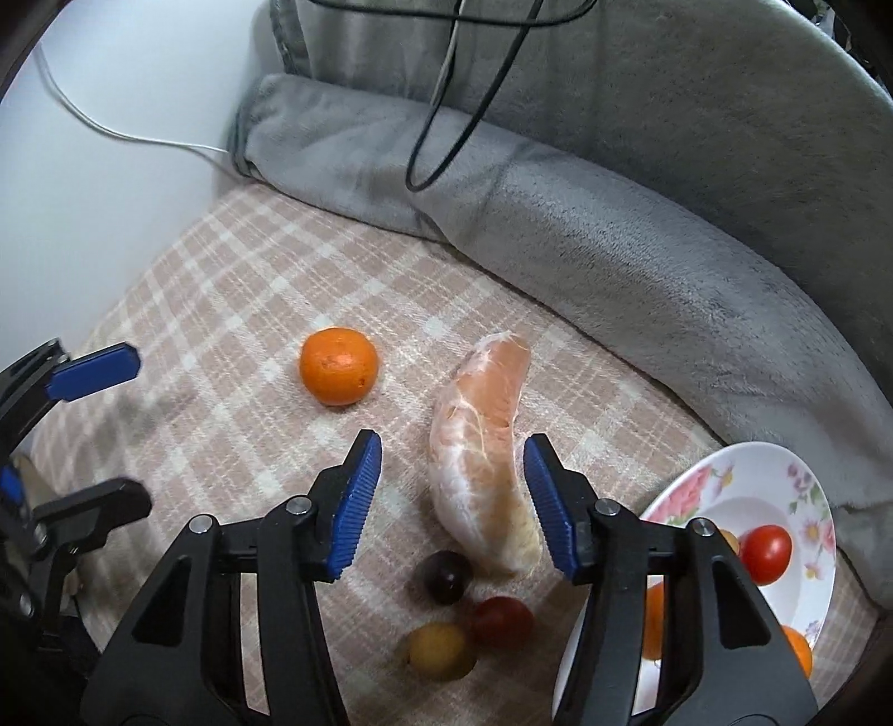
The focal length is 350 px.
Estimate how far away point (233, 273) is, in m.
0.204
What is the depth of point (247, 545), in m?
0.061
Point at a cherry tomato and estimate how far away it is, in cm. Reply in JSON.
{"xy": [500, 621], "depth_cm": 9.4}
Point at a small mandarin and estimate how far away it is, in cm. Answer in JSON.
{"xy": [336, 361], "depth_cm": 13.8}
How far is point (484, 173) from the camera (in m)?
0.155
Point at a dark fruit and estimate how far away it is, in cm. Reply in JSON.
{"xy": [447, 573], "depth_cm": 10.6}
